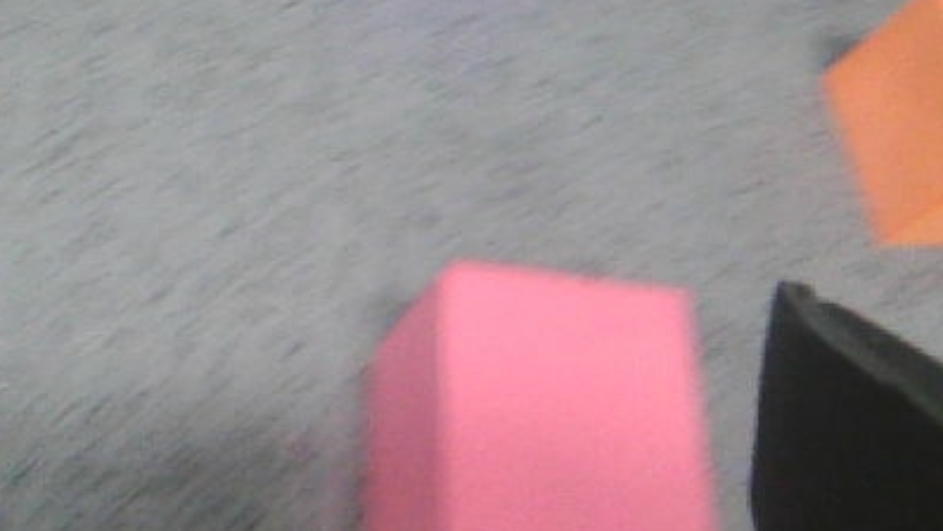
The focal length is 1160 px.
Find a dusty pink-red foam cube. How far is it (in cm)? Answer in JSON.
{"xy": [541, 456], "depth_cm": 24.2}
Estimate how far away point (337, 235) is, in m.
0.322
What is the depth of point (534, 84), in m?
0.365
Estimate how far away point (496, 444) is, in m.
0.241
